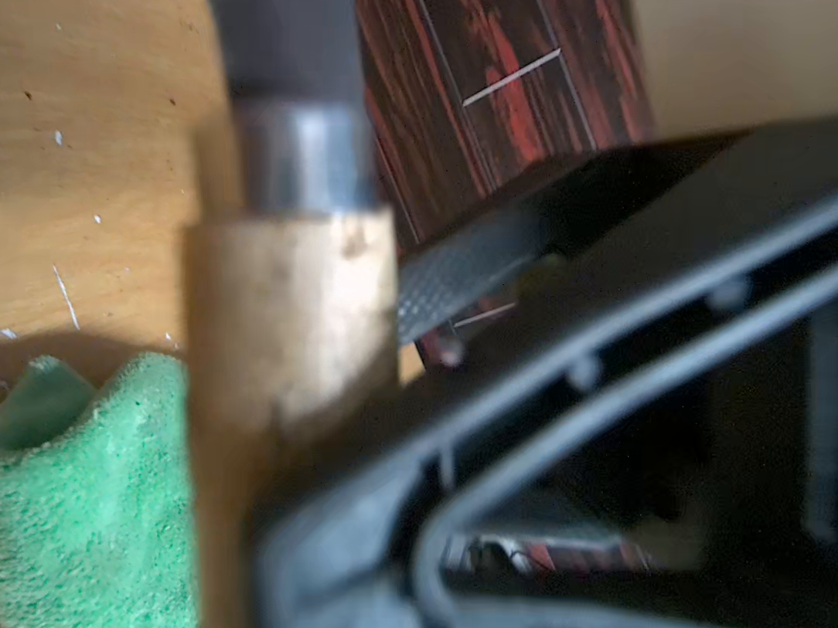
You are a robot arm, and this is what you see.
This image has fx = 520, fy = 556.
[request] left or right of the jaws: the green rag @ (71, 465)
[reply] Left
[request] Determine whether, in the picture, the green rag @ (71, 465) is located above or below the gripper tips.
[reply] Above
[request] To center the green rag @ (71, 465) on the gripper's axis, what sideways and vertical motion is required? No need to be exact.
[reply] Left by 0.10 meters and down by 0.04 meters
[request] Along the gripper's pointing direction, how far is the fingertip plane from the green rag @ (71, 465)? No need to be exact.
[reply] Roughly 0.07 meters
